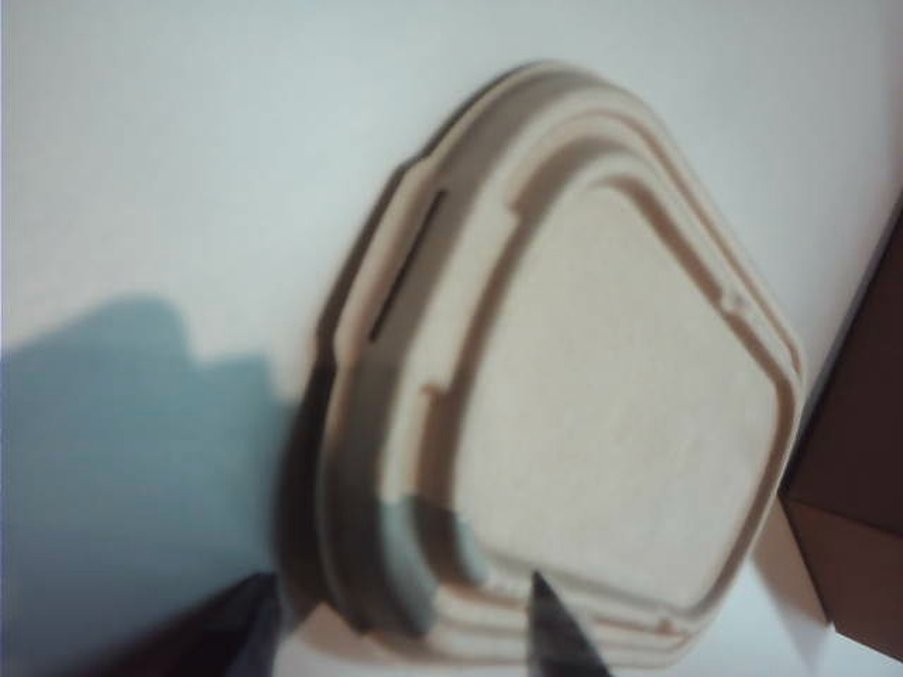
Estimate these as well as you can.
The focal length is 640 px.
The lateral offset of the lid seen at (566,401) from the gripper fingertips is 3.0 centimetres to the right.
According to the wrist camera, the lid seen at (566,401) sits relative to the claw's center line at 0.4 centimetres up.
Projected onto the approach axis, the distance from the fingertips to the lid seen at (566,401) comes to 4.5 centimetres.
